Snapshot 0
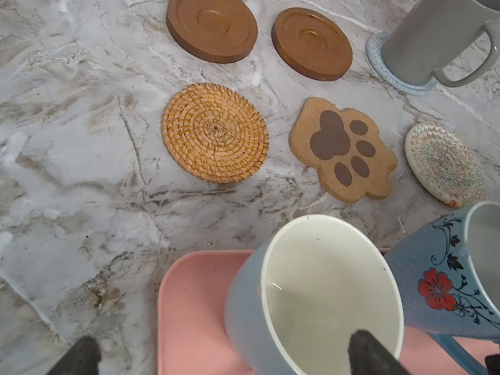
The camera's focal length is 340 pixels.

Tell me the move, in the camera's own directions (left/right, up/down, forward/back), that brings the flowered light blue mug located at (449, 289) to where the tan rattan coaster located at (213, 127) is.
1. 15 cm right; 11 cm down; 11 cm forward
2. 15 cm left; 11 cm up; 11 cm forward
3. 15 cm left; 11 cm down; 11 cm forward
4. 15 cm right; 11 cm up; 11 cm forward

2. 15 cm left; 11 cm up; 11 cm forward

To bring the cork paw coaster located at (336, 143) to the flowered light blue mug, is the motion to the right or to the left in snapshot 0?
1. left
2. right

2. right

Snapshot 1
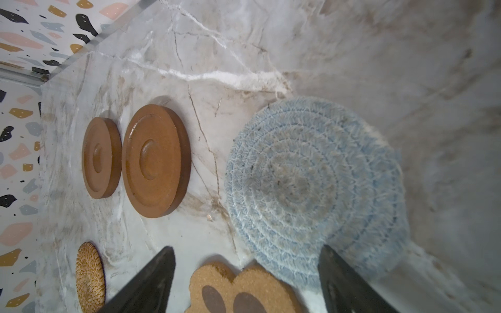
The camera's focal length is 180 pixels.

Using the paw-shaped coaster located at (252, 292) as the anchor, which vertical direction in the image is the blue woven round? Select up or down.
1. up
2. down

1. up

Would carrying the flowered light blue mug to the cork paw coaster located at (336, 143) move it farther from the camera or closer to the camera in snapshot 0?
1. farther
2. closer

1. farther

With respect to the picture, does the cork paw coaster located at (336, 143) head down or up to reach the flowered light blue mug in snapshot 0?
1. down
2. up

1. down

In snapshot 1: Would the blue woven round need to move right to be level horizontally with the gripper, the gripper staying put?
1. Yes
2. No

2. No

